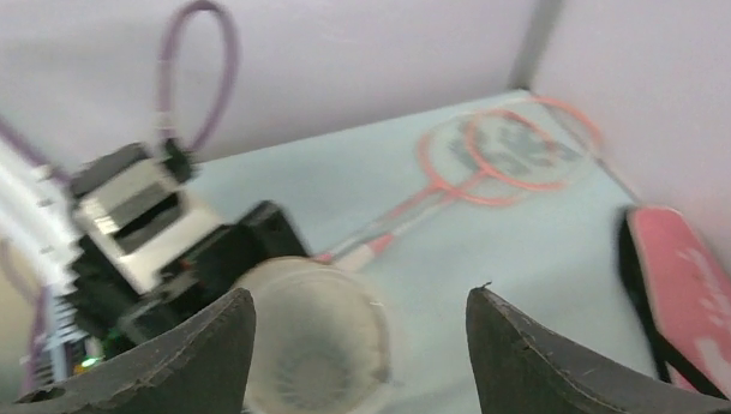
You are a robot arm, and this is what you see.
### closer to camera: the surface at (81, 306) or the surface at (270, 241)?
The surface at (270, 241).

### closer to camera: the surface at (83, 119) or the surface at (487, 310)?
The surface at (487, 310).

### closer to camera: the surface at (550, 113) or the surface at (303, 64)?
The surface at (303, 64).

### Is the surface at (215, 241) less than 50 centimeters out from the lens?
Yes.

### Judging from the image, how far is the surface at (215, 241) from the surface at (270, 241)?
3.0 centimeters.

